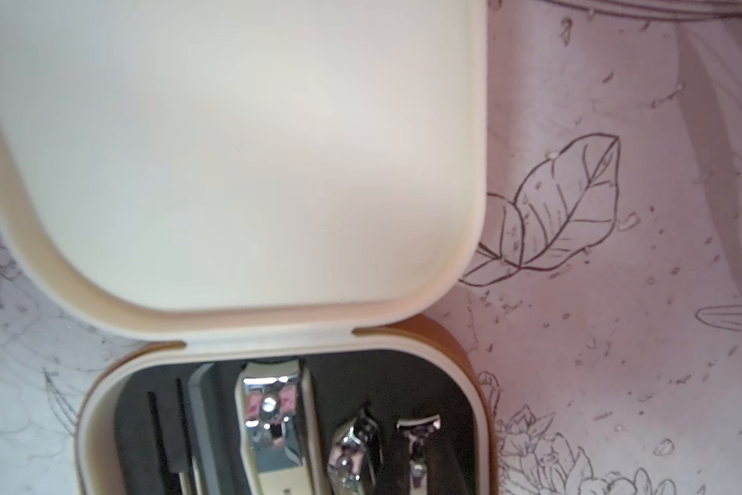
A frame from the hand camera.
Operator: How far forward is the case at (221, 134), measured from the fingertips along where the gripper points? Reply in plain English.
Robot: The axial distance from the jaws to the case at (221, 134) is 0.013 metres.
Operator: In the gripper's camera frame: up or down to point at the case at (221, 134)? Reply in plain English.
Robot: To aim directly at the case at (221, 134), the end effector must shift, in its own camera frame, up.
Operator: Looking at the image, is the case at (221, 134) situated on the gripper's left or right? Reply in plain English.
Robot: With respect to the fingers, the case at (221, 134) is located on the left.
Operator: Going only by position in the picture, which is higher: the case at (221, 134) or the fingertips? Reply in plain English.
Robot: In the picture, the case at (221, 134) appears higher than the fingertips.
